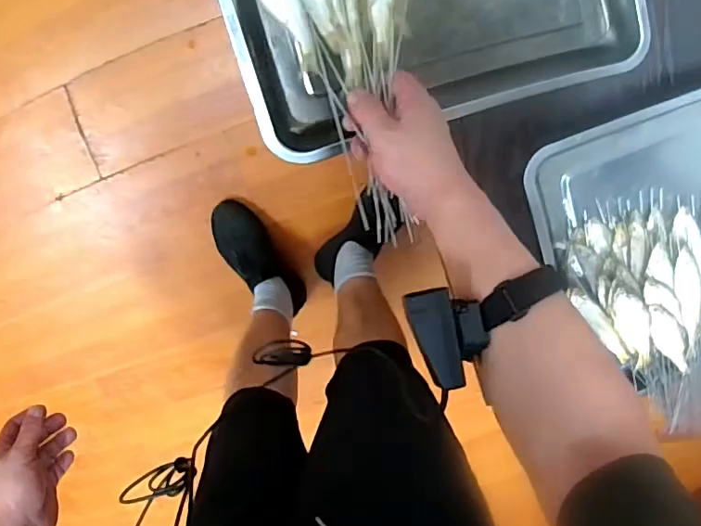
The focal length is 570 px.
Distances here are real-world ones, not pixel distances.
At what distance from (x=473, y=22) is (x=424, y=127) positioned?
0.541ft

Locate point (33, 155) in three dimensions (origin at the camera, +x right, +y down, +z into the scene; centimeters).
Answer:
(-64.1, -19.9, 99.5)

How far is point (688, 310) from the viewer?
616mm

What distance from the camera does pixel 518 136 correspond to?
57.0cm

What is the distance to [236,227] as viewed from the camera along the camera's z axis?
3.522 feet

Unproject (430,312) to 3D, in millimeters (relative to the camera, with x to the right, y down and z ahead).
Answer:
(54, 34, 381)

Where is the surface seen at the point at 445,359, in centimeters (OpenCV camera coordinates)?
(6.2, 6.5, 37.3)

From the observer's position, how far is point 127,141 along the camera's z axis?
39.63 inches

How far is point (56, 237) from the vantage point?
107.1cm

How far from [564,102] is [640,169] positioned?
0.456 ft

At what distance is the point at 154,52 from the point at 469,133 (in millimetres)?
654

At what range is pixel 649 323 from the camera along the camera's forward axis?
60.1 cm

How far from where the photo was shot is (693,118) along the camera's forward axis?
563 mm

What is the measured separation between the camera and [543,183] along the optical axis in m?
0.592

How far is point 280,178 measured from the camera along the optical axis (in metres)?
1.078
